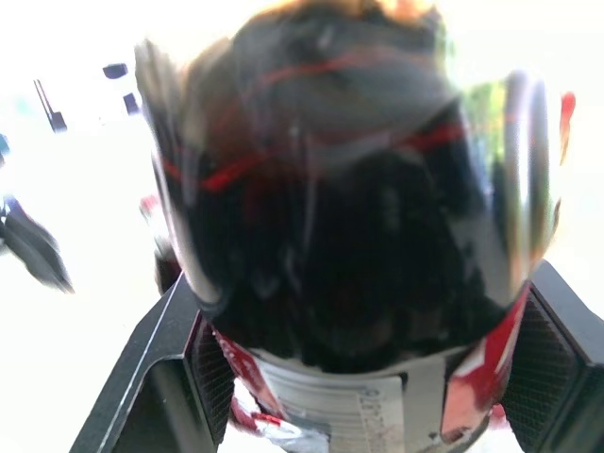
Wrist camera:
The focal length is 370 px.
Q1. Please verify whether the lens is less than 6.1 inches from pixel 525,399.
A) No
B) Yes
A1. B) Yes

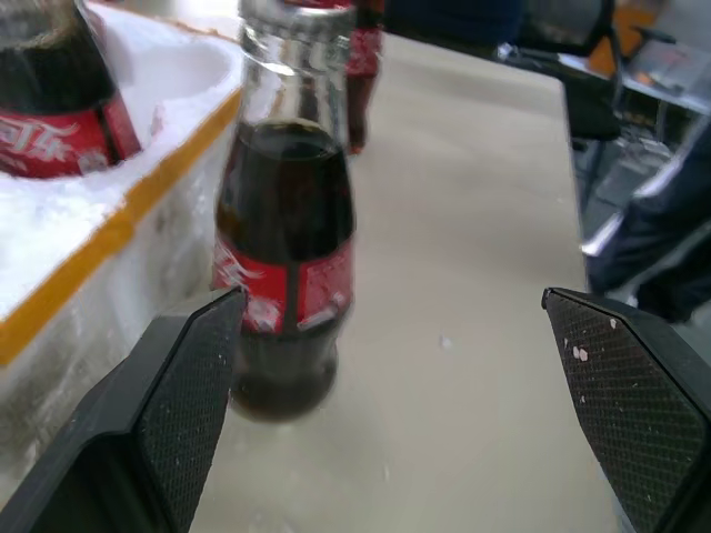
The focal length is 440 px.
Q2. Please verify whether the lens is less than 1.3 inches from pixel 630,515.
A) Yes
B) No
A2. B) No

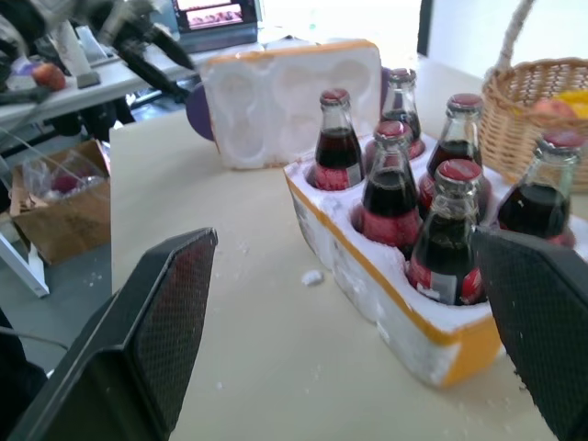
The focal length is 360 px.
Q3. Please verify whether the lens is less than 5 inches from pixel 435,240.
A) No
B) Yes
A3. A) No

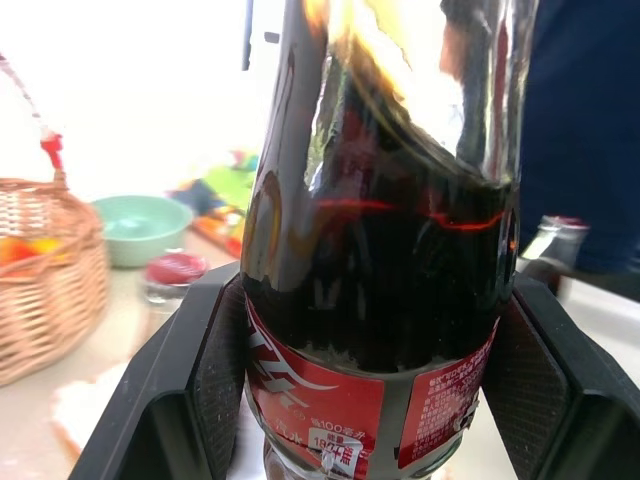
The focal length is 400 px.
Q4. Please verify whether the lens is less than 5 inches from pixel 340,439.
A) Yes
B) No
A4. A) Yes

